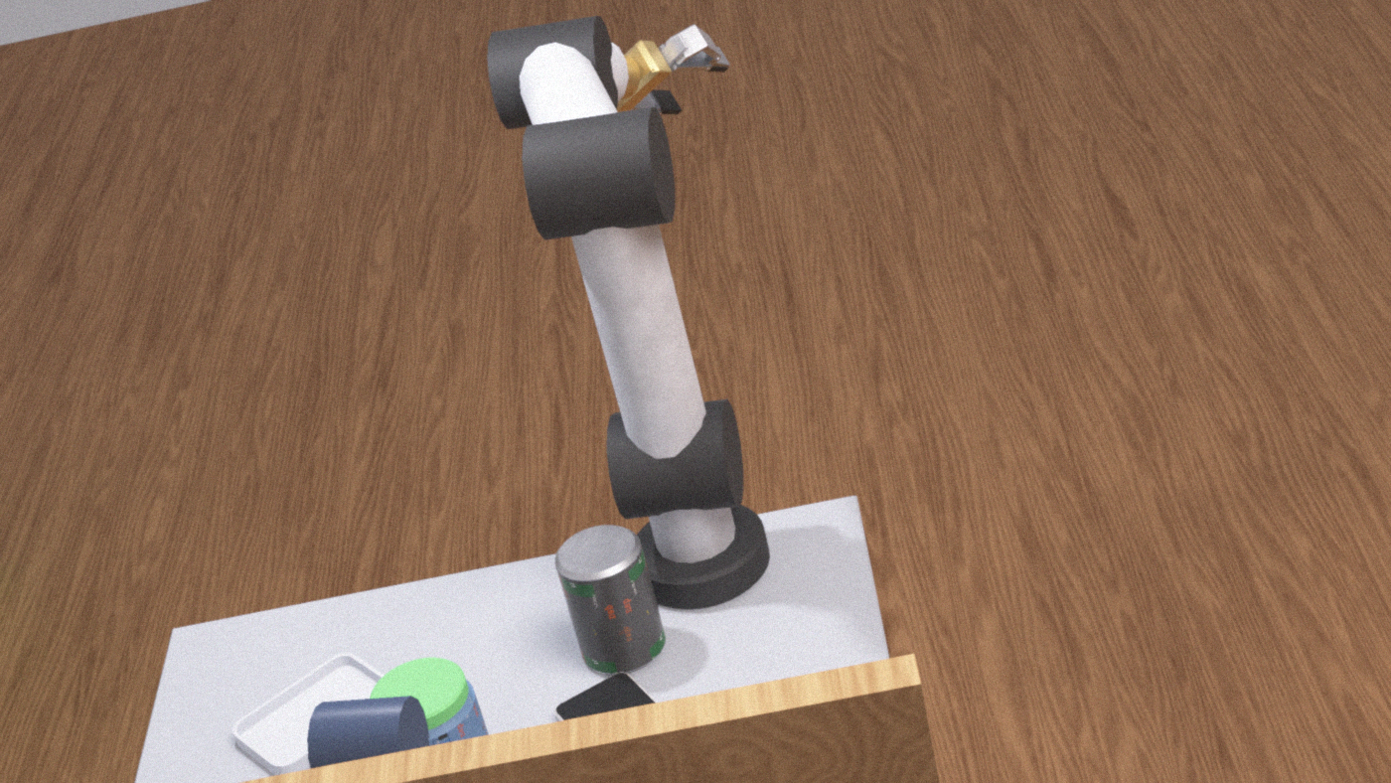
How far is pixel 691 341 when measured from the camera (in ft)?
12.884

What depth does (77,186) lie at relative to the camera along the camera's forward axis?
200.46 inches

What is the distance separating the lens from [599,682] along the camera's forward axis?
184.7cm

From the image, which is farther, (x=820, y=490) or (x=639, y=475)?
(x=820, y=490)

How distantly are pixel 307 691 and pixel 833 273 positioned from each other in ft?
7.382

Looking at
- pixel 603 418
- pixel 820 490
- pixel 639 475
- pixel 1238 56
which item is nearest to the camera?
pixel 639 475

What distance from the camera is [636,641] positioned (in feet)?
6.009

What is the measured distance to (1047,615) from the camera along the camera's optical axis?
10.127ft

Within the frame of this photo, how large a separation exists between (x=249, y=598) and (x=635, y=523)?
0.640m

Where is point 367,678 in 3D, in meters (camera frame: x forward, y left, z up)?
(1.912, 0.289, -0.252)

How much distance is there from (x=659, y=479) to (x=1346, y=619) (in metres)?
1.456

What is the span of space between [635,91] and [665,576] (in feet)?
1.668

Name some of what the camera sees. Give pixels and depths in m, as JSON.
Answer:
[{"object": "can", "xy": [610, 599], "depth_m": 1.803}]

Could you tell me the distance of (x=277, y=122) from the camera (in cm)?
517.0

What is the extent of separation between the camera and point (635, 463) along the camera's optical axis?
184.8cm

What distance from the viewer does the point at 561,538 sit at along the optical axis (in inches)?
137.39

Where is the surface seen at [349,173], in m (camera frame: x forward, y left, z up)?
(4.842, 0.772, 0.486)
